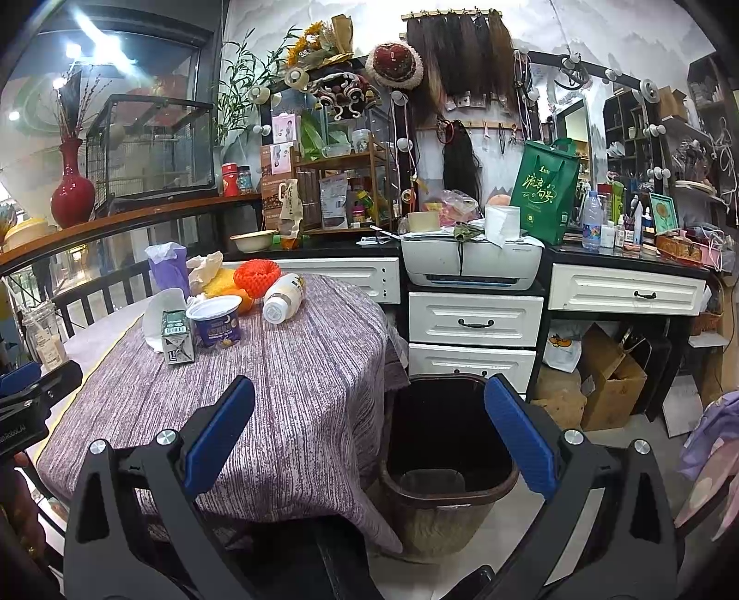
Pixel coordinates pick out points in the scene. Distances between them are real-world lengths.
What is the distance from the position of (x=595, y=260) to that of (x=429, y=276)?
534 mm

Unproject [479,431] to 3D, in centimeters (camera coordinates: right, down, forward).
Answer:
(23.9, 29.3, 54.5)

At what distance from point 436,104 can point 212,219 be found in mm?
1365

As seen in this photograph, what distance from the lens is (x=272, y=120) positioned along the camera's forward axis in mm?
1119

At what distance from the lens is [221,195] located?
117.1 centimetres

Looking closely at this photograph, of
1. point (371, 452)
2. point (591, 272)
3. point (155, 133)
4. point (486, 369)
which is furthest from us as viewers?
point (155, 133)

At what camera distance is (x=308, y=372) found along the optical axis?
0.32 meters

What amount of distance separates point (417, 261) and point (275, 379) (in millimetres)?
598

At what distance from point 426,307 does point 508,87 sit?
962 millimetres

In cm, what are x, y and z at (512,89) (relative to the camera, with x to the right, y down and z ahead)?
(57.0, -84.1, 80.5)

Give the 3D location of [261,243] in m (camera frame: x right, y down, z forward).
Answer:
(-0.423, -0.211, 1.024)

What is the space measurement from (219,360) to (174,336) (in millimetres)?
72

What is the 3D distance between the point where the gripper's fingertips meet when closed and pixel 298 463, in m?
0.14

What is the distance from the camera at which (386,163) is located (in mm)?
1050

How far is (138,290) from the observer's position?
1.20 metres

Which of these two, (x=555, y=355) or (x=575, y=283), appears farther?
(x=555, y=355)

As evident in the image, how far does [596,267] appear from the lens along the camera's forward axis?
663 millimetres

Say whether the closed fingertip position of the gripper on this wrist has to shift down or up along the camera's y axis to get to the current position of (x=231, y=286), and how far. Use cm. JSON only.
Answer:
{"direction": "up", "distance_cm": 5.9}

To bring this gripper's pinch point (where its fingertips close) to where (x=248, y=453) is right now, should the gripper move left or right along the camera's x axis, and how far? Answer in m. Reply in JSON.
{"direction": "left", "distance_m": 0.104}

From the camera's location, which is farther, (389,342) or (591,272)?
(591,272)

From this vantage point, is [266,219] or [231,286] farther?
[266,219]

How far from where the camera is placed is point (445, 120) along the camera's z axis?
3.139 ft

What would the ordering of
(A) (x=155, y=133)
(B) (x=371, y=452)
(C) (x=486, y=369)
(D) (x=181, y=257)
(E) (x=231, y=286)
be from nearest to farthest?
1. (B) (x=371, y=452)
2. (D) (x=181, y=257)
3. (E) (x=231, y=286)
4. (C) (x=486, y=369)
5. (A) (x=155, y=133)

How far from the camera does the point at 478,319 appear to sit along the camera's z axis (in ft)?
2.74

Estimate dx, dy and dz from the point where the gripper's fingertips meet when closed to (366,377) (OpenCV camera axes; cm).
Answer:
(-0.6, 5.5, 19.0)

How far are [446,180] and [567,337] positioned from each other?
823 mm

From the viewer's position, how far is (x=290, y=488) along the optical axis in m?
0.19
